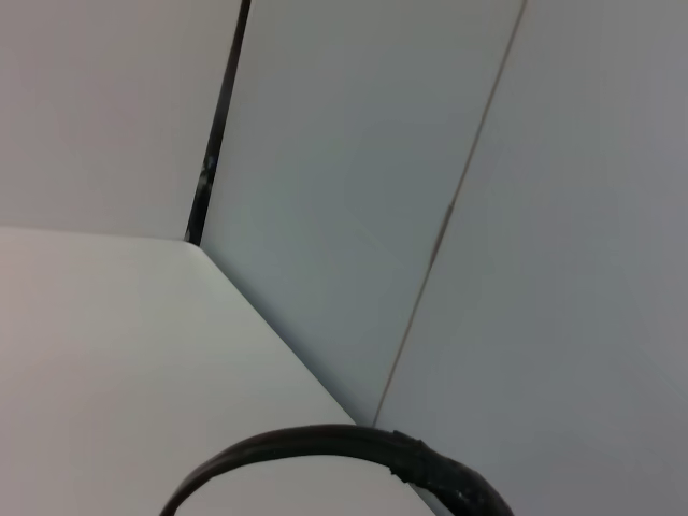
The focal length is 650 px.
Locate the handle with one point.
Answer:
(354,446)

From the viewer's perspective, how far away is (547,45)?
0.42 meters

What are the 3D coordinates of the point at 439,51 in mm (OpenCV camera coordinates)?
(67, -158, 496)

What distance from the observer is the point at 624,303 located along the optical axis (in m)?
0.37

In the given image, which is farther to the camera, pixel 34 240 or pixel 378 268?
pixel 34 240

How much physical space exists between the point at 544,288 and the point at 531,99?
0.12 m

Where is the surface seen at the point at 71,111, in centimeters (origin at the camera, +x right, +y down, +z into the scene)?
(-28.5, -15.1, 67.1)

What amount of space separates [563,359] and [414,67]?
256 millimetres

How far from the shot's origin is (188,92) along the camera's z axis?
2.386 feet

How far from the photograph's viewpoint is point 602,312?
1.258 ft

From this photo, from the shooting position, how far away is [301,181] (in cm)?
65.0

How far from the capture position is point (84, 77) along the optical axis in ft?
2.17

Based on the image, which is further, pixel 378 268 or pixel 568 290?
pixel 378 268

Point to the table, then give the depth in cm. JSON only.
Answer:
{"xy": [118, 354], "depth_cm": 53.5}

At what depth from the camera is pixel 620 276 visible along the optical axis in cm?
37.5

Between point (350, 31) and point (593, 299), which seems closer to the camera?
point (593, 299)

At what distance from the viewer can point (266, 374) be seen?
0.58 meters

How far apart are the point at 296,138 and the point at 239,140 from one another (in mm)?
130

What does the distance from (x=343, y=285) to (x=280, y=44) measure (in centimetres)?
27.9
